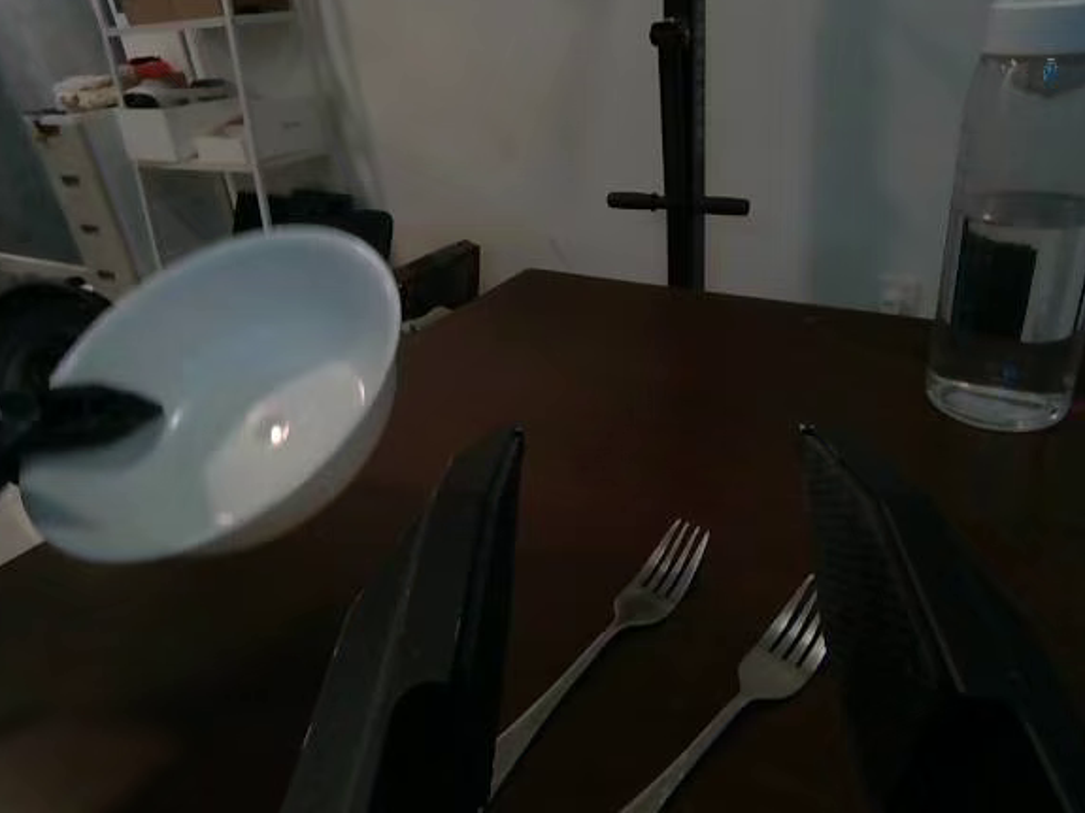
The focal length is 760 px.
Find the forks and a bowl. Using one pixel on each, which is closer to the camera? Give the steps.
Forks: pixel (614, 625), depth ~ 29.0 cm
Bowl: pixel (238, 389), depth ~ 33.5 cm
Compare the depths: 29.0 < 33.5
Answer: forks
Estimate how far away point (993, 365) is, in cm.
36.7
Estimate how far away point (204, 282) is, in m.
0.336
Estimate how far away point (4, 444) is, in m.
0.266
